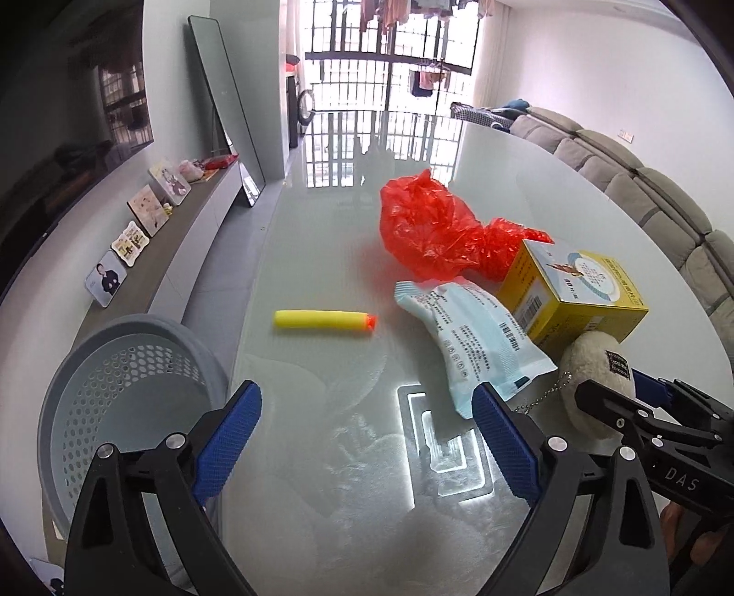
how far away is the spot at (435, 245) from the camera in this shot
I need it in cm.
19.0 cm.
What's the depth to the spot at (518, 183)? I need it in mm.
448 mm.
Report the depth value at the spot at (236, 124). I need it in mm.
1495 mm.
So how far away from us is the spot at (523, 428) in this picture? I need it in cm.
7.4 cm.
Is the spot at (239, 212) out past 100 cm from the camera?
Yes.
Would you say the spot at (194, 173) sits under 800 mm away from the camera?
No.
